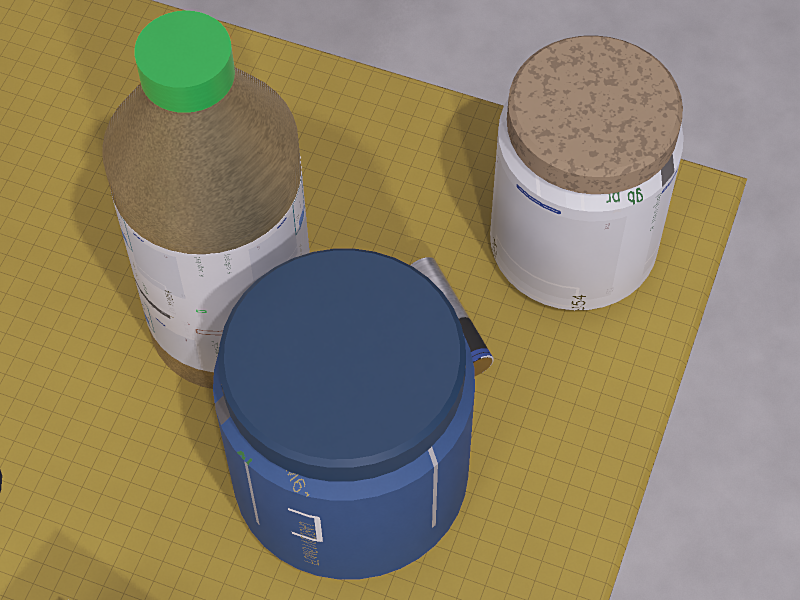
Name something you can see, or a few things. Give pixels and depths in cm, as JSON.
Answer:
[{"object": "jar", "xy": [346, 412], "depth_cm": 54.6}]

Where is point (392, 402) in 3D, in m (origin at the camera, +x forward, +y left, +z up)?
(0.548, 0.002, -0.033)

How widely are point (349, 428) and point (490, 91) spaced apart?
42.89 inches

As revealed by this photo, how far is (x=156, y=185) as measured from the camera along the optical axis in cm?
55.3

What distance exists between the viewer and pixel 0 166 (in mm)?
713

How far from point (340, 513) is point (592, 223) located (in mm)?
142

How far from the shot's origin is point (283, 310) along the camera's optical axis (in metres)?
0.565

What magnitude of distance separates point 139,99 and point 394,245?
0.560 ft

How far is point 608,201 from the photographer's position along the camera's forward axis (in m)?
0.608

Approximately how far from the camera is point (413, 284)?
0.570 m

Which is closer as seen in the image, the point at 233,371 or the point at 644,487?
the point at 233,371

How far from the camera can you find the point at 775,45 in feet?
5.340

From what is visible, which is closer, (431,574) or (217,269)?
(217,269)

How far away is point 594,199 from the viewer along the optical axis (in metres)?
0.607

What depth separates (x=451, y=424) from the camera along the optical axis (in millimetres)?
562

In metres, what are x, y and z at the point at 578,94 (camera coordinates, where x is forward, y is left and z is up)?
(0.609, -0.064, 0.073)

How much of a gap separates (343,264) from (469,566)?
0.423ft
